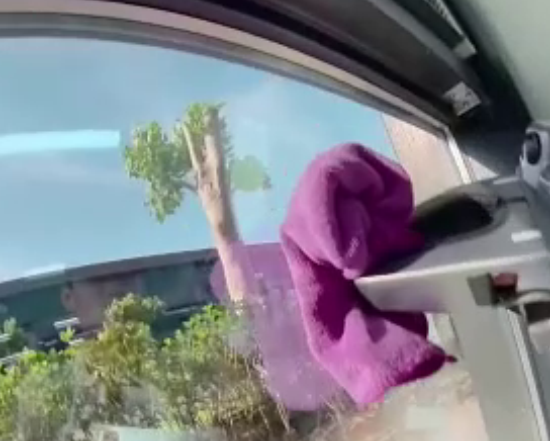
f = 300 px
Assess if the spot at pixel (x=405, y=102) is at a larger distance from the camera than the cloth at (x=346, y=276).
yep
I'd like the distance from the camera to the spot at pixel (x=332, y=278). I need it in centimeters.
about 15.5 centimeters
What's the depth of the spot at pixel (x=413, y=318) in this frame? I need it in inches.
about 5.7 inches
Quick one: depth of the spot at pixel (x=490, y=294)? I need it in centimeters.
about 11.2 centimeters
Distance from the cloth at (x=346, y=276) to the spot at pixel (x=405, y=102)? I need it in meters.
about 0.323 meters
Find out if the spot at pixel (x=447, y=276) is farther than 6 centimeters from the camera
yep
